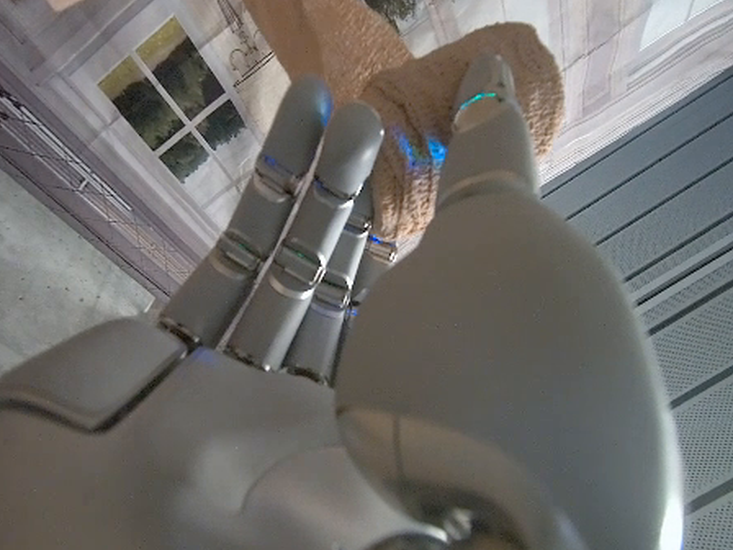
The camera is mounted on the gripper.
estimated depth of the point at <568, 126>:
0.858 metres
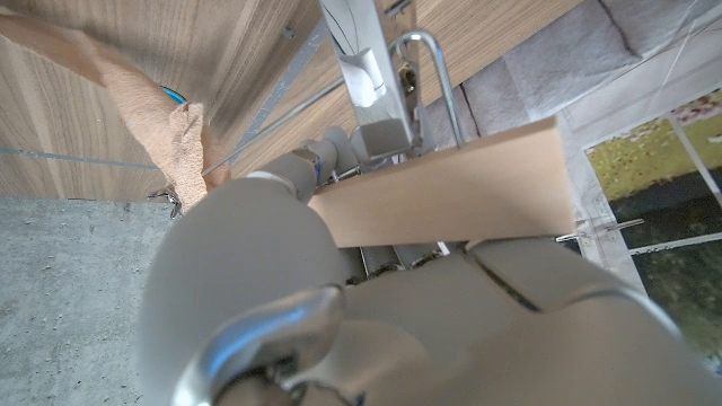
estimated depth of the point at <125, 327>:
0.594 metres
